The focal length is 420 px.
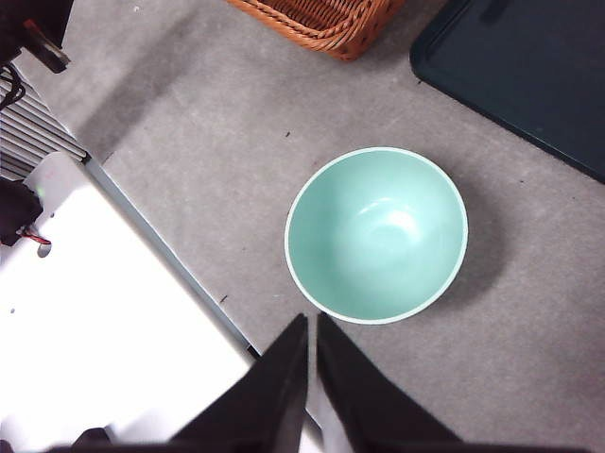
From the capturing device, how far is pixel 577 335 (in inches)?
10.51

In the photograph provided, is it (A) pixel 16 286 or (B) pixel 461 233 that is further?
(A) pixel 16 286

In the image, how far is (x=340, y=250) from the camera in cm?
33.1

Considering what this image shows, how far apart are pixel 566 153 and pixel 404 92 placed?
134mm

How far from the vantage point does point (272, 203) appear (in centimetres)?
37.4

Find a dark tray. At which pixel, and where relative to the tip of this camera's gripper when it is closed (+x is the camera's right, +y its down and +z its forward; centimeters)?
[528, 76], offset (16.4, -14.2, 20.1)

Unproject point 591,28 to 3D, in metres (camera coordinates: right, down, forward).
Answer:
(0.210, -0.147, 0.318)

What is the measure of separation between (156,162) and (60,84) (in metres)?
0.213

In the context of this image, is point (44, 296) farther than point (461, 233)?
Yes

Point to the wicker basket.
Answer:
(325,22)

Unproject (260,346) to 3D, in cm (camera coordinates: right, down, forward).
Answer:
(-3.9, 9.7, 33.8)

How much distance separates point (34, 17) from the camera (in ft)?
1.145

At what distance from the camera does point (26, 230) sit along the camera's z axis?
47.7cm

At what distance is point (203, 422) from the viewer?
7.1 cm

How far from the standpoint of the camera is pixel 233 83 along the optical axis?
1.419ft

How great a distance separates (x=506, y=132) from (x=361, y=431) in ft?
1.004

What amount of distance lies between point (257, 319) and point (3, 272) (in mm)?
322

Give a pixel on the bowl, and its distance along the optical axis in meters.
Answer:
[376,234], 0.331 meters

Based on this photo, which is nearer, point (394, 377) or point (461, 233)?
point (461, 233)

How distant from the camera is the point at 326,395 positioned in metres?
0.101
